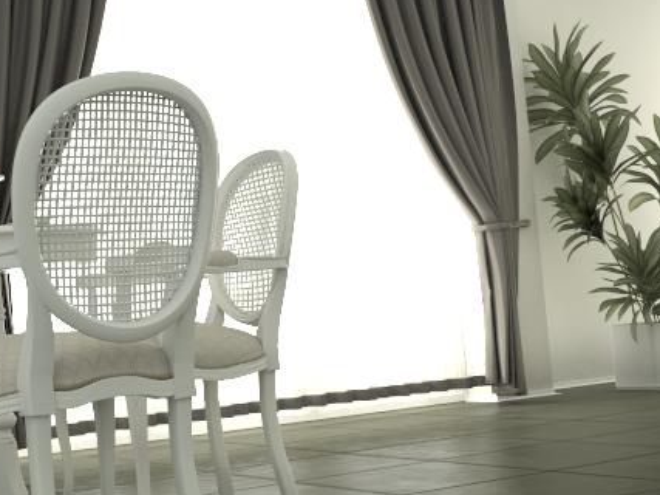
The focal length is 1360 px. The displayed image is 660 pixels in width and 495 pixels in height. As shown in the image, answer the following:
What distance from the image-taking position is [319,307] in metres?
6.79

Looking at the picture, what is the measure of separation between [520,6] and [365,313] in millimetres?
2372

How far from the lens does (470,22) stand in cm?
725

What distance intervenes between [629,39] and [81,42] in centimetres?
400

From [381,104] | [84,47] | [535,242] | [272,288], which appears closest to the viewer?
[272,288]

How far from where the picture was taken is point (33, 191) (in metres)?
2.52

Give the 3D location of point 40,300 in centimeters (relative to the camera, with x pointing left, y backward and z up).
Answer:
(55, -255, -10)

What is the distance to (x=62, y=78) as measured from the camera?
19.9 feet

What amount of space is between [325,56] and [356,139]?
45cm

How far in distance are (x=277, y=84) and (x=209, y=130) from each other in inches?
162

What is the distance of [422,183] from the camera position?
286 inches

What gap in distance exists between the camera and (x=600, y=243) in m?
8.39

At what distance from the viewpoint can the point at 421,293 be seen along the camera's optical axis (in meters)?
7.13

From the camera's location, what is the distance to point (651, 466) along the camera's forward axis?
4366mm

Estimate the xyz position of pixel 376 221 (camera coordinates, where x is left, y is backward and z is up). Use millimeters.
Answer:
(-234, -7046, 132)

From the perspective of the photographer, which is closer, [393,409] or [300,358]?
[300,358]

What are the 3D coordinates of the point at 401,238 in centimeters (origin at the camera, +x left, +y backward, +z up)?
(-36, -709, 4)

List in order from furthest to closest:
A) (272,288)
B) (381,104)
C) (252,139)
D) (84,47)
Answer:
(381,104) → (252,139) → (84,47) → (272,288)

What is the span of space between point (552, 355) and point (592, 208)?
37.5 inches

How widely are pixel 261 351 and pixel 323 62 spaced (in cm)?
338

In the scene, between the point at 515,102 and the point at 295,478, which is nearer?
the point at 295,478

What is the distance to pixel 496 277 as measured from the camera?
7162 millimetres
